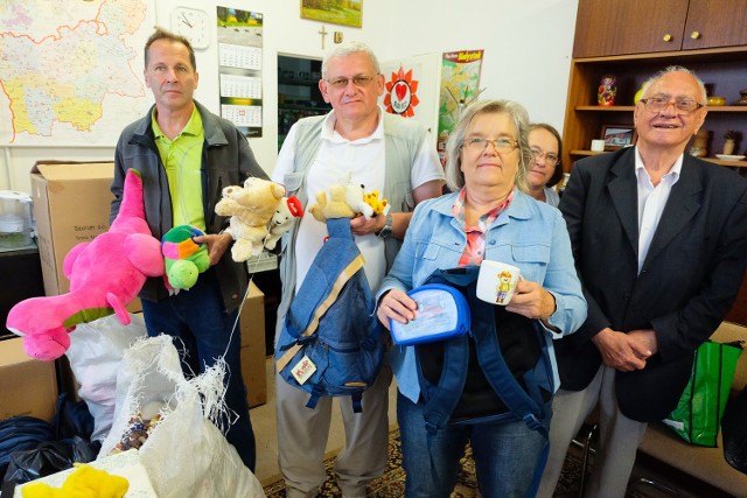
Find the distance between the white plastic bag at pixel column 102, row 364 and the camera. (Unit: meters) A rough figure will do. 1.8
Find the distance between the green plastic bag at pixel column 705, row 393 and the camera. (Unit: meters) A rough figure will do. 1.7
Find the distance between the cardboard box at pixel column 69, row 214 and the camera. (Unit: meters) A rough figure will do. 2.0
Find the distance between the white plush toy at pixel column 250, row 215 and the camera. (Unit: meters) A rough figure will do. 1.4
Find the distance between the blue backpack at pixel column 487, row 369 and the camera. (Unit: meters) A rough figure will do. 1.2
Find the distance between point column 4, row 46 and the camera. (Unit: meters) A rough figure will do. 2.5
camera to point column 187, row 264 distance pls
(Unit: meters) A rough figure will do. 1.4
